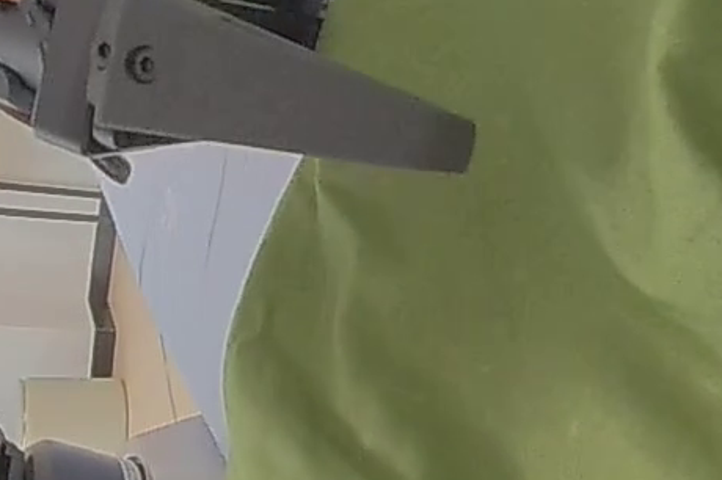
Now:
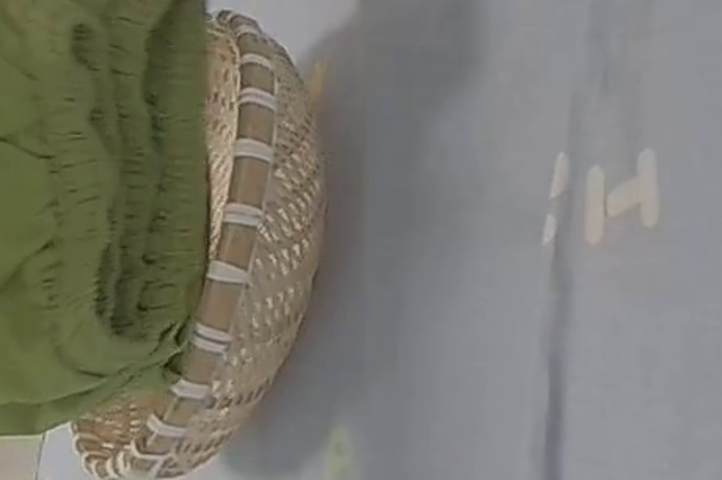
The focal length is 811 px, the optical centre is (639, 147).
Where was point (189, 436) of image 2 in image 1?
out of view
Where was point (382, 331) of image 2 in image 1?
out of view
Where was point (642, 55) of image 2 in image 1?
out of view
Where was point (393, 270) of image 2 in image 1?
out of view
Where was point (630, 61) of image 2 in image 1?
out of view
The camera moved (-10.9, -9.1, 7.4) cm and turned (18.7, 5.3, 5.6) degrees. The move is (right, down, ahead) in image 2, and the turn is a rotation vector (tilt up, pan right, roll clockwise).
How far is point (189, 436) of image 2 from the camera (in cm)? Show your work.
Match in image 1: out of view, so can't triangulate
Depth by eye: about 35.2 cm
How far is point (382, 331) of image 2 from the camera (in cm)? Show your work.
Match in image 1: out of view, so can't triangulate
Depth by eye: about 34.5 cm
